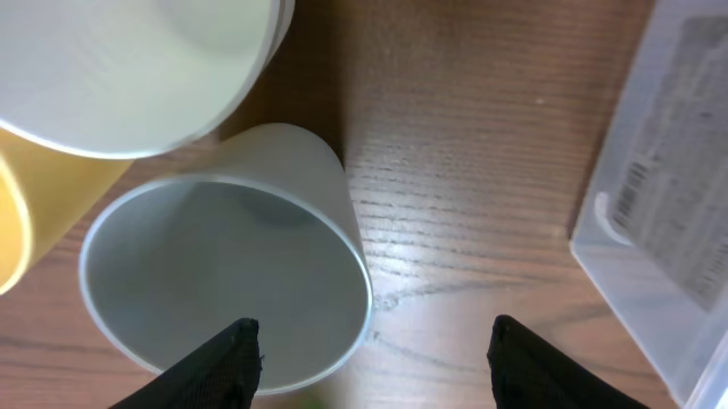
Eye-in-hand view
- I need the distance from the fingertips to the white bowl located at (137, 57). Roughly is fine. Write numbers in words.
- Ten centimetres
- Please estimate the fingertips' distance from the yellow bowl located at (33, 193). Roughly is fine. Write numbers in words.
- Nine centimetres
